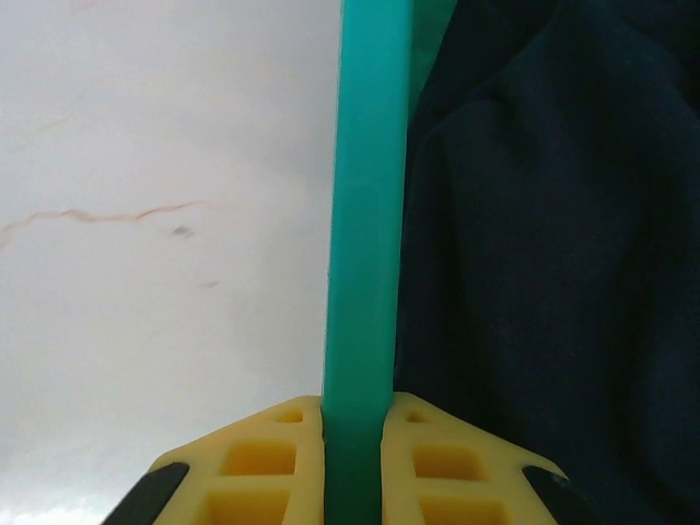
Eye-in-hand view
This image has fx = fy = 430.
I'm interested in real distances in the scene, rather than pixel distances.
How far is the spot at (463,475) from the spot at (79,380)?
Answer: The distance is about 165 millimetres.
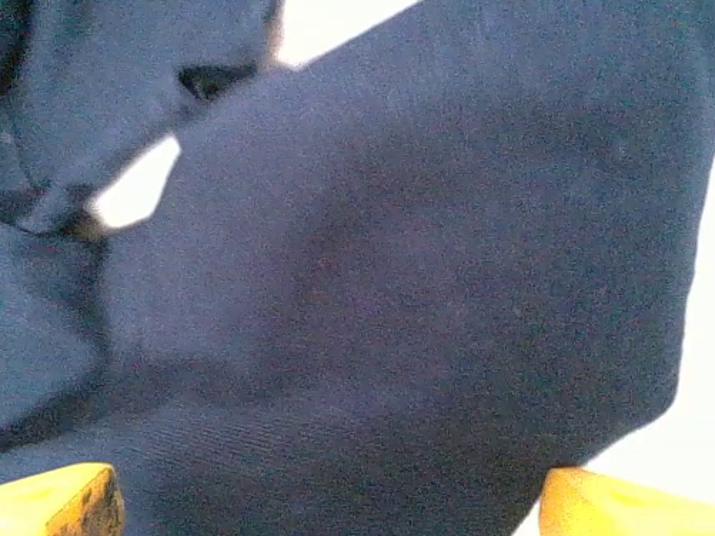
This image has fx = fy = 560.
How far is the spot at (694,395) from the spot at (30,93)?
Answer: The distance is about 239 millimetres.
